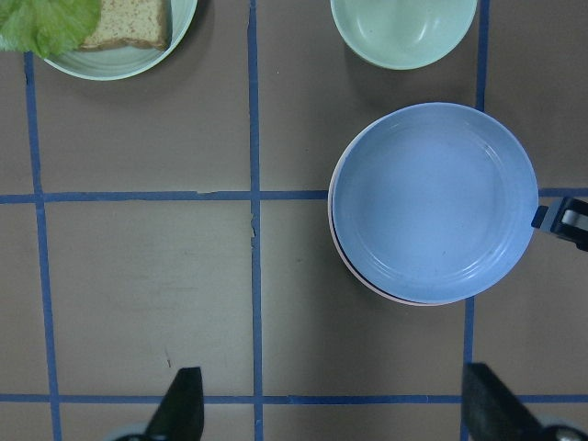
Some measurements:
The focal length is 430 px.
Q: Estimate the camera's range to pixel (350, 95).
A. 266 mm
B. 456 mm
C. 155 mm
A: B. 456 mm
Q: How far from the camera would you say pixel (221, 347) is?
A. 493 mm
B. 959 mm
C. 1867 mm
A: A. 493 mm
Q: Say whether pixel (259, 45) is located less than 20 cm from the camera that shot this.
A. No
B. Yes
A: A. No
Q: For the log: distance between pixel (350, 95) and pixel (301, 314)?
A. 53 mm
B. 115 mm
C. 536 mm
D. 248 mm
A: D. 248 mm
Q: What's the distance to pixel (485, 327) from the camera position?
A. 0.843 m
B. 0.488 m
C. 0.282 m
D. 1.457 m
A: B. 0.488 m
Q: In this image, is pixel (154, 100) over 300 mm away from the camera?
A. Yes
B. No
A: A. Yes
